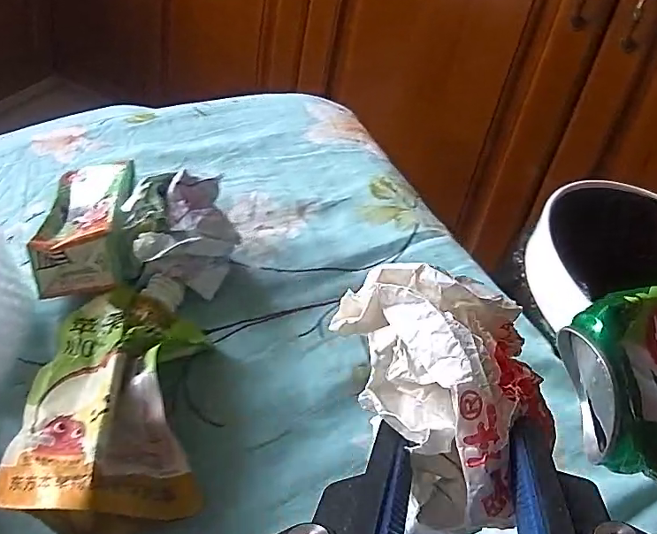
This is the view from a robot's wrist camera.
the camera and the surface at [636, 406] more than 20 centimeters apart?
Nope
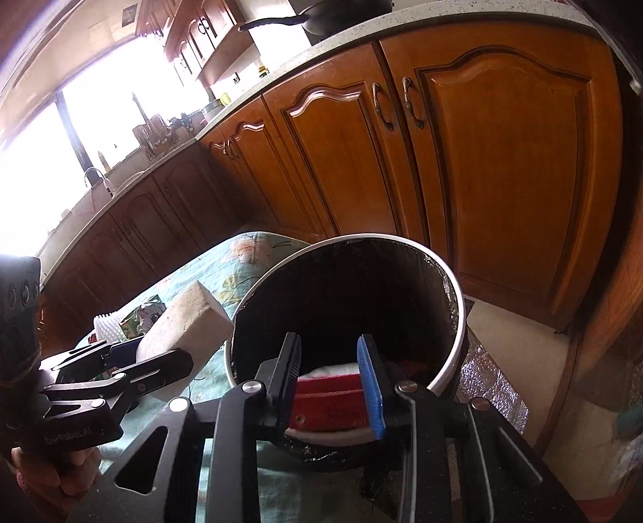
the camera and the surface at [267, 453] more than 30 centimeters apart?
Nope
